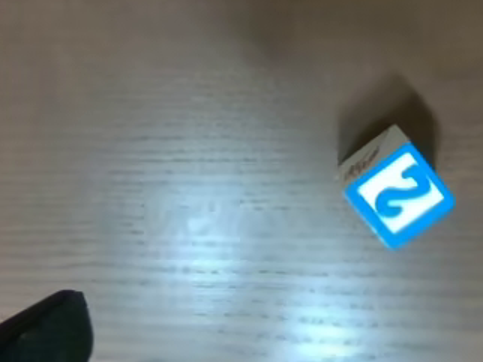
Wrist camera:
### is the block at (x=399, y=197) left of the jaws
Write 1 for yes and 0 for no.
0

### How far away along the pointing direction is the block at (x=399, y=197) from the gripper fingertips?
7.5 cm

